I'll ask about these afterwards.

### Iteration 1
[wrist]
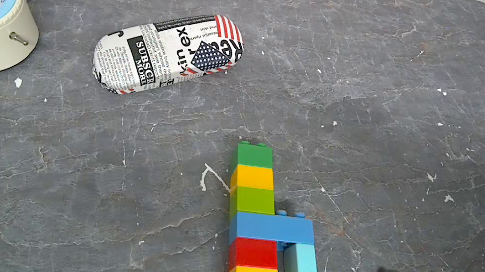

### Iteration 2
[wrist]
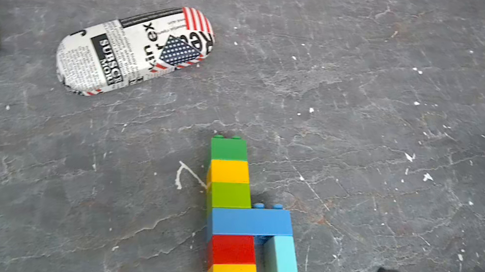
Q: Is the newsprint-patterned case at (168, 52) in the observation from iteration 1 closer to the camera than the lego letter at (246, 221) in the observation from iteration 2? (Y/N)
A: N
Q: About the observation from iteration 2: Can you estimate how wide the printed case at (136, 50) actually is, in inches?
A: ~2.4 in
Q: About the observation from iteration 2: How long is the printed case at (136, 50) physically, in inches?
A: ~6.3 in
